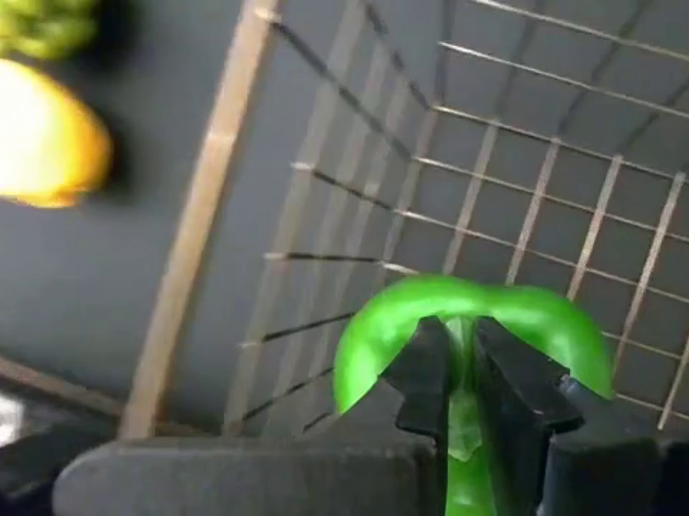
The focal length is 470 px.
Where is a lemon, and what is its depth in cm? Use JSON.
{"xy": [29, 141], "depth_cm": 18.5}
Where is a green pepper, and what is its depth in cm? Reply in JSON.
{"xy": [533, 313], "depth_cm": 11.2}
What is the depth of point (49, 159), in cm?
19.1
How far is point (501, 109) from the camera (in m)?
0.213
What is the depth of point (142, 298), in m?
0.229
